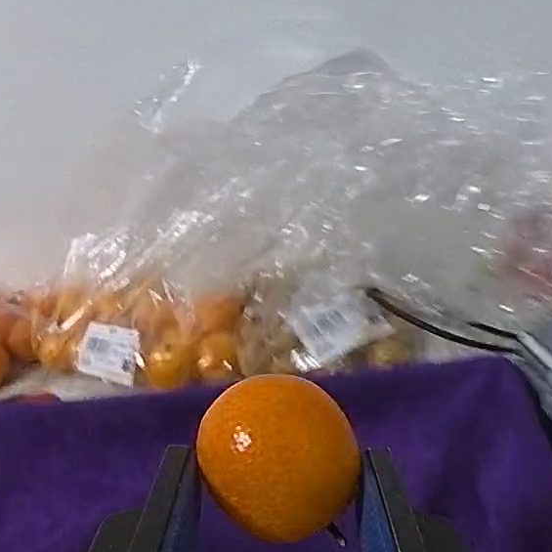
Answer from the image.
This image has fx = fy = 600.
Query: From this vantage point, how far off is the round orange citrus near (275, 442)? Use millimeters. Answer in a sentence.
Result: Measured from the camera, the round orange citrus near (275, 442) is 110 mm away.
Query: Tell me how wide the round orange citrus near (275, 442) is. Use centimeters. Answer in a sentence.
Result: Measured across, the round orange citrus near (275, 442) comes to 3.3 cm.
